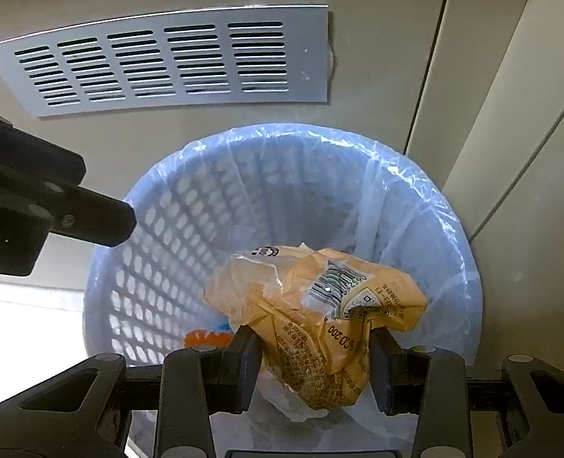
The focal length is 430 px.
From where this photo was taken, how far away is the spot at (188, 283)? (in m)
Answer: Roughly 0.361 m
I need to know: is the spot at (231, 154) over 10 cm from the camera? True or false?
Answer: True
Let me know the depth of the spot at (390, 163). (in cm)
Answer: Roughly 27.9 cm
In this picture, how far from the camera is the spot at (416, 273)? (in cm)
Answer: Roughly 30.0 cm
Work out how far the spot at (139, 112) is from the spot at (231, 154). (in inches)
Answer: Roughly 2.9 in
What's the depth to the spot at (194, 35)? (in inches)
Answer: Roughly 8.9 in
